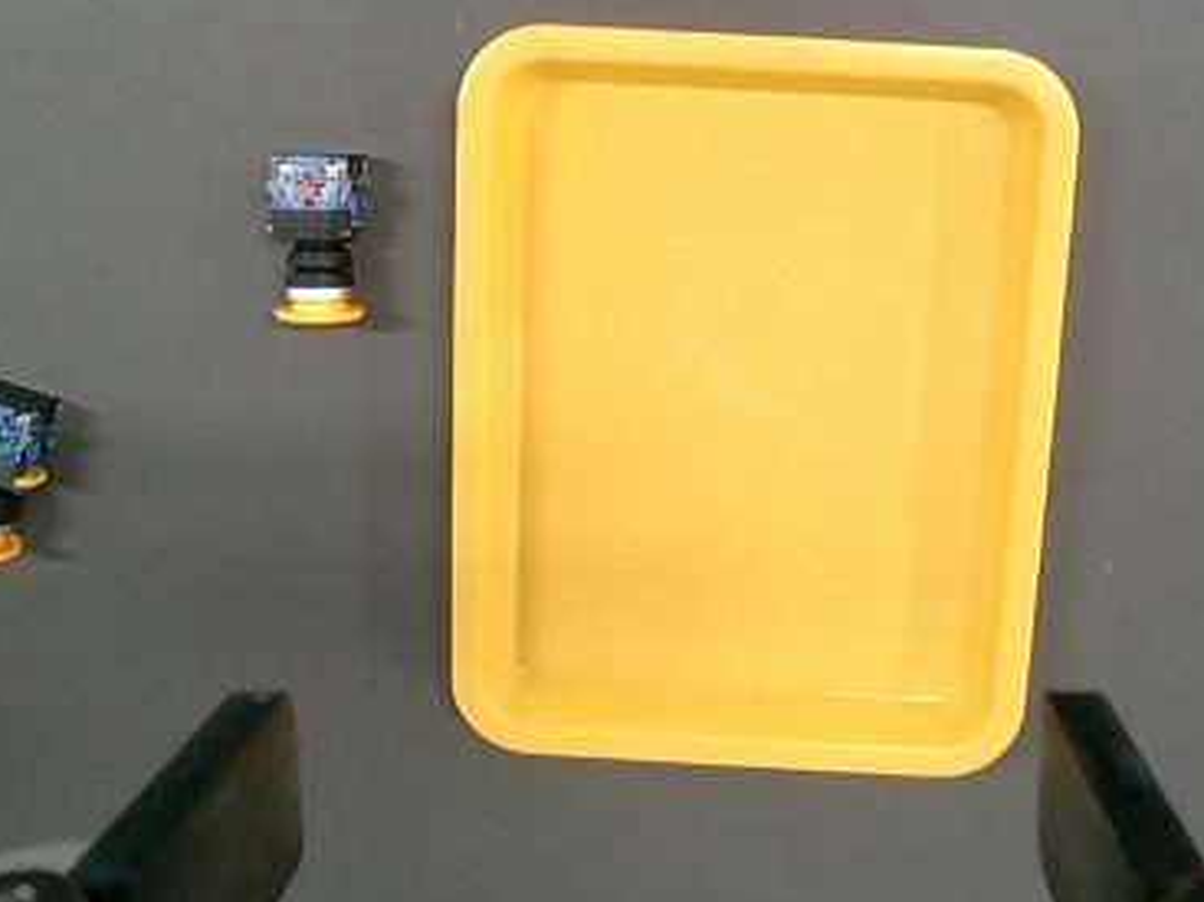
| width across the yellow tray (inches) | 10.6 |
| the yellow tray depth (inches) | 23.1 |
